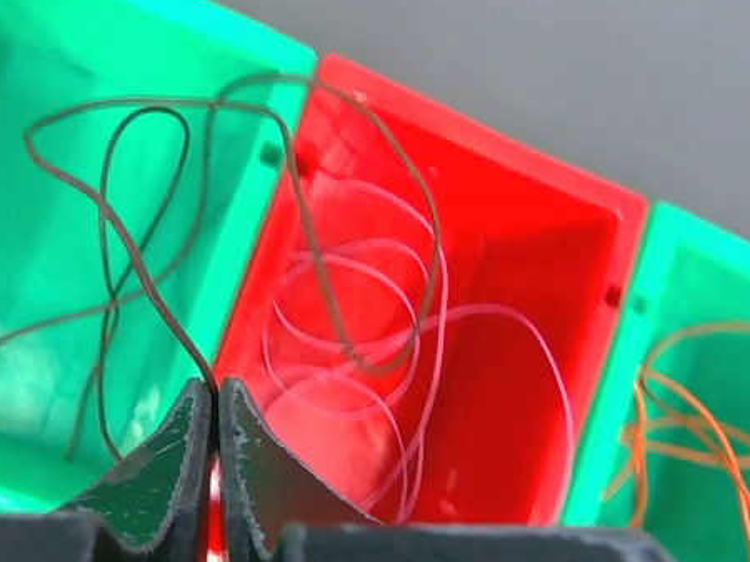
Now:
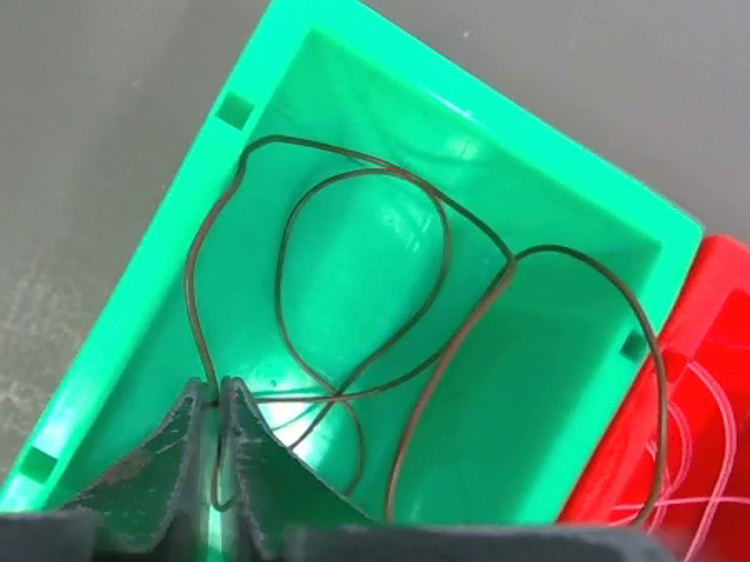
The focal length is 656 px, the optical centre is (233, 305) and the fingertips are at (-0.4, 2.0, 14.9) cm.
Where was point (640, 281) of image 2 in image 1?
[268, 100]
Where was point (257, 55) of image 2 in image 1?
out of view
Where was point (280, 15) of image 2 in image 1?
out of view
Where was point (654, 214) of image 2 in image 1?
[269, 46]
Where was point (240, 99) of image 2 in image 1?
out of view
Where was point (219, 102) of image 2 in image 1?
out of view
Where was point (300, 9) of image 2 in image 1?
out of view
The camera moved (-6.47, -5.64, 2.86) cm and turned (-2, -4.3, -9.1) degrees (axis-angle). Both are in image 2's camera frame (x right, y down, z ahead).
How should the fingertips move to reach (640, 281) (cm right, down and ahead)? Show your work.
In image 1: (268, 100)
Lens distortion: small
Corrected for the turn = (268, 100) rotated by (2, 4.3, 9.1) degrees = (353, 85)
Disparity in x = 353 - 640 = -287 px
Pixels from centre = 353 - 233 = 120 px
Depth = (focal length * move right - pixels from centre * move ahead) / disparity = (656 * (-6.47) - 120 * 2.86) / (-287) = (-4244.32 - 343.2) / (-287) = -4587.52 / (-287) = 16.0 cm
Right of the camera ≈ 10.1 cm
Down from the camera ≈ -0.6 cm
From the fingertips = (right, down, depth) - fingertips = (10.1, -0.6, 16.0) - (-0.4, 2.0, 14.9) = (10.5, -2.6, 1.1) cm
Is that point where the fingertips would close? no
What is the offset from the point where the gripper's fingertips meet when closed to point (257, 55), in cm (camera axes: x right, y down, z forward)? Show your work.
In image 1: out of view, so can't triangulate
Depth by eye ≈ 14.1 cm
Right of the camera = (x - centre x) * depth / focal length = (257 - 233) * 14.1 / 656 = 0.5 cm
Down from the camera = (y - centre y) * depth / focal length = (55 - 305) * 14.1 / 656 = -5.4 cm
From the fingertips = (right, down, depth) - fingertips = (0.5, -5.4, 14.1) - (-0.4, 2.0, 14.9) = (0.9, -7.4, -0.8) cm
Is that point where the fingertips would close? no
